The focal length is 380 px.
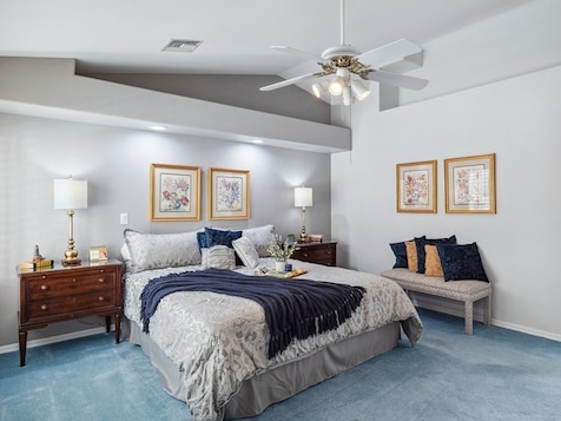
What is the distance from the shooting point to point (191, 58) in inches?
163

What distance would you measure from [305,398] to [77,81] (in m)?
3.44

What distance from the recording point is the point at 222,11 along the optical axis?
3076 millimetres

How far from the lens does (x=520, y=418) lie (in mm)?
2354

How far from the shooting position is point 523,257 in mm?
3911

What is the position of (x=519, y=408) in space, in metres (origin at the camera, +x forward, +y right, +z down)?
(2.46, 1.59, 1.32)

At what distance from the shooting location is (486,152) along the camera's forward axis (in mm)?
4217

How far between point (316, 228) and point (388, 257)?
1.33 metres

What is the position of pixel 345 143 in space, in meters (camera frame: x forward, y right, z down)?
(5.85, 1.02, -1.04)

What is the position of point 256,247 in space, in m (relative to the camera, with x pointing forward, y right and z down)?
(4.87, -0.29, 0.46)

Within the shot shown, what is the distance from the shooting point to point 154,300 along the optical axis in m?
3.17

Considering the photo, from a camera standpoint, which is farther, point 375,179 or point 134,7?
point 375,179

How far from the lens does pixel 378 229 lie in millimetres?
5502

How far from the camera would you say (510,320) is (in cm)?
402

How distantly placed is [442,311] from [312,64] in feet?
11.9

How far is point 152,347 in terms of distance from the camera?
331 centimetres

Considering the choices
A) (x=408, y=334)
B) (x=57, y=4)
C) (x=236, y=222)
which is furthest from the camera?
(x=236, y=222)

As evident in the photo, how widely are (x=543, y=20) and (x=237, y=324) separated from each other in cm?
435

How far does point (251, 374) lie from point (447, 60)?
439 cm

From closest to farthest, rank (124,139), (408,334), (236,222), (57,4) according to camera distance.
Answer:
(57,4)
(408,334)
(124,139)
(236,222)

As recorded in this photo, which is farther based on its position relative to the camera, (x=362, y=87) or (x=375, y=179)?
(x=375, y=179)

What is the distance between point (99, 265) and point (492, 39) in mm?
4913

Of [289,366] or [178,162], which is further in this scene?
[178,162]
